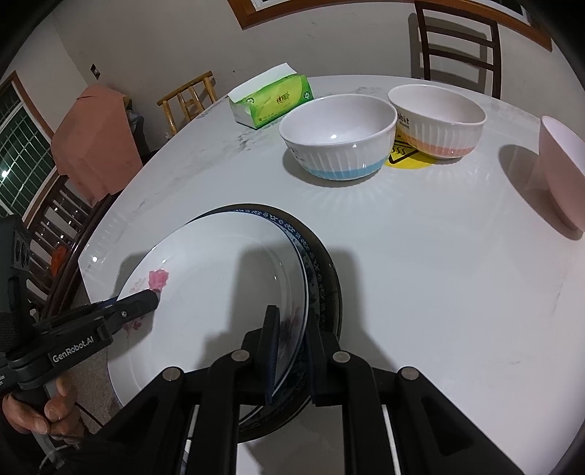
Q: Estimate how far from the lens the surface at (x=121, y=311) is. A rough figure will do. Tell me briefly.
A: The distance from the camera to the surface at (x=121, y=311) is 5 in.
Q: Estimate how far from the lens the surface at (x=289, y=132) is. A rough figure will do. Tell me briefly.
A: The distance from the camera to the surface at (x=289, y=132) is 8 in.
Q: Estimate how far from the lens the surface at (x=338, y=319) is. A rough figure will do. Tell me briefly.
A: The distance from the camera to the surface at (x=338, y=319) is 5 in.
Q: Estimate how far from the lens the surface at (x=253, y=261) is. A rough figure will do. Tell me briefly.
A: The distance from the camera to the surface at (x=253, y=261) is 6 in.
